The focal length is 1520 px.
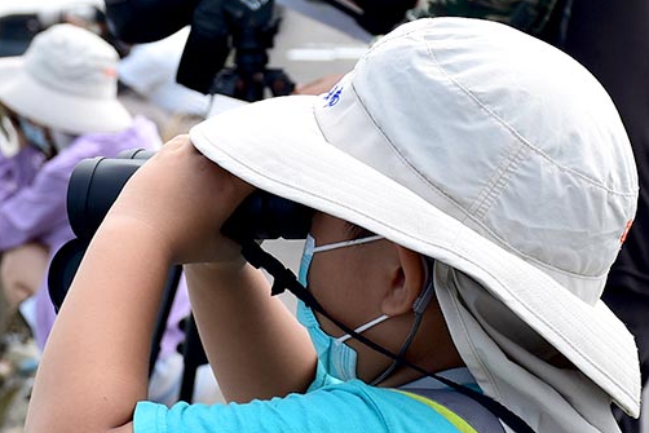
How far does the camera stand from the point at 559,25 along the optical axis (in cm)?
263

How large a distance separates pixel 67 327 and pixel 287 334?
35 cm

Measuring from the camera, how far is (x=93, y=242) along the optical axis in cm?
136

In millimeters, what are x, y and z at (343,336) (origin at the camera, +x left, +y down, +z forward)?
(-17, 113, 1445)

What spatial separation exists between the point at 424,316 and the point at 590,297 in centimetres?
15

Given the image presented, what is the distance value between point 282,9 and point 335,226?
141 centimetres

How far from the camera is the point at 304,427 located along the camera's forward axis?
51.6 inches

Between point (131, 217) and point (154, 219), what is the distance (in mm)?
21

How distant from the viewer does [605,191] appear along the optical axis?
4.41 ft

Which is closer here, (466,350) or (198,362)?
(466,350)

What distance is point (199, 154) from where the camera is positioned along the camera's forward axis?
4.56 ft

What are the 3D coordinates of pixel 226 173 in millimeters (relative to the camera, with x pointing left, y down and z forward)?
(89, -39, 1385)

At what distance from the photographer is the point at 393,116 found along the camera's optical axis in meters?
1.34

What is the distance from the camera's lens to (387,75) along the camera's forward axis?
4.43 ft

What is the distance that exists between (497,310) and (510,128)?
0.17 metres

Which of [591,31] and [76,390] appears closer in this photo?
[76,390]

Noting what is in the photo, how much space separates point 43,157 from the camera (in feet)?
13.8

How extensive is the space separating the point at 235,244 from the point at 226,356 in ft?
0.67

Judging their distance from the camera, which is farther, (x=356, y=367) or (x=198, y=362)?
(x=198, y=362)

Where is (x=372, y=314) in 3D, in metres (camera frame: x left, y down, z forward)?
(-0.04, 0.09, 1.42)

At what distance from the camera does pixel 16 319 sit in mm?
6033
